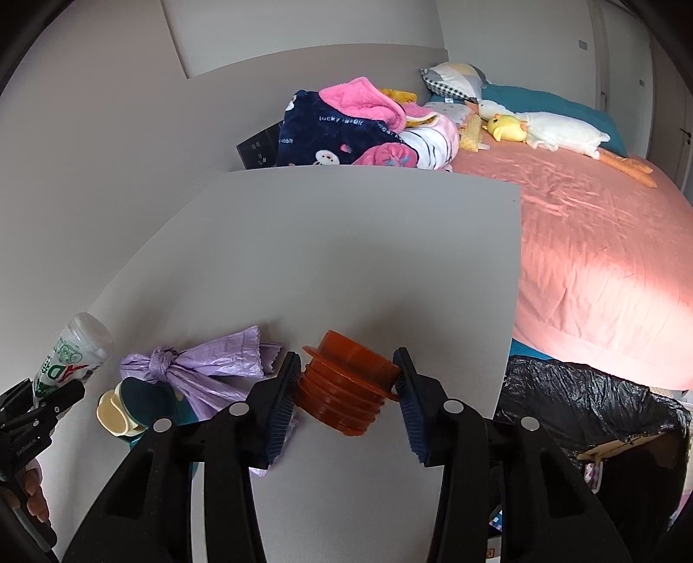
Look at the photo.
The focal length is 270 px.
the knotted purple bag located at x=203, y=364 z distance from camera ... 146 millimeters
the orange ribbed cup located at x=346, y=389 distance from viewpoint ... 91 millimeters
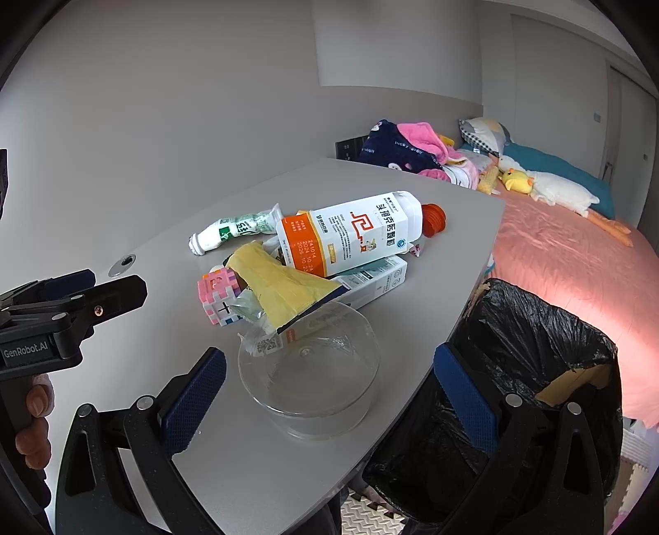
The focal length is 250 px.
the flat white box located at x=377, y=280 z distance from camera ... 228 millimeters
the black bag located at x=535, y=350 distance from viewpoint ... 337 millimeters
